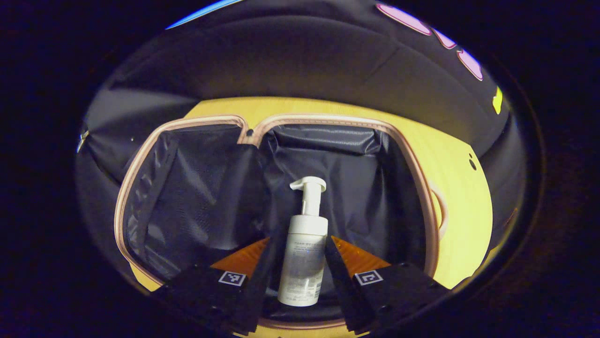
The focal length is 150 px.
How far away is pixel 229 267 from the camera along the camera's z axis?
7.5cm

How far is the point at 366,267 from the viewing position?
7.8cm

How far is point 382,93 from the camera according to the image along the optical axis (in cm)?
27.8

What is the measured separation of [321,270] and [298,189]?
125mm

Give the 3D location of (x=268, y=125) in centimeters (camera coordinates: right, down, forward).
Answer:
(-5.1, -7.8, 21.1)

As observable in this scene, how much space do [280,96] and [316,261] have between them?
0.410 meters

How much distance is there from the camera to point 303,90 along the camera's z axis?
1.050 ft

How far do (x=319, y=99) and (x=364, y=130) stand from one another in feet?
0.661

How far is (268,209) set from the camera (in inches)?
7.47

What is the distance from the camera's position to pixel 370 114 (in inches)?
13.69

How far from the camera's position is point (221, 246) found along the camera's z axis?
0.110 m

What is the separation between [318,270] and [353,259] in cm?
4.9

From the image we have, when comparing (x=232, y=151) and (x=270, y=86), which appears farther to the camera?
(x=270, y=86)

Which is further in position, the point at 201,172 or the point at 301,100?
the point at 301,100

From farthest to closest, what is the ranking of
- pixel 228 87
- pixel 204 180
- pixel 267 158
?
pixel 228 87 > pixel 267 158 > pixel 204 180

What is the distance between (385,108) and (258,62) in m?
0.343

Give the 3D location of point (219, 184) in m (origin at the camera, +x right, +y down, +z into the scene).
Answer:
(-0.102, 0.017, 0.166)

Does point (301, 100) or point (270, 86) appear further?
point (301, 100)

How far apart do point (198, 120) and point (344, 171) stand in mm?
276

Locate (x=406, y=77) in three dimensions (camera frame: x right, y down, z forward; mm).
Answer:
(220, -230, 199)

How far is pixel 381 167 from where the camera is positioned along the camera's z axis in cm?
23.3

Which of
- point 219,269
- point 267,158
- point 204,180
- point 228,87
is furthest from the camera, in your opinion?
point 228,87

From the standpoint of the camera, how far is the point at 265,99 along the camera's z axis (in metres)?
0.359
